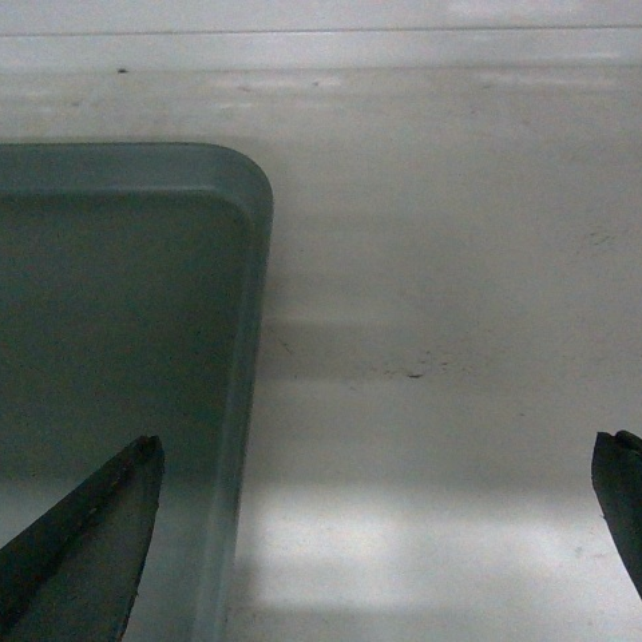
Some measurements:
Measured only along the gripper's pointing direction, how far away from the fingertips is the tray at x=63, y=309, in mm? 77 millimeters
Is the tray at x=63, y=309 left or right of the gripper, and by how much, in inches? 3.8 inches left
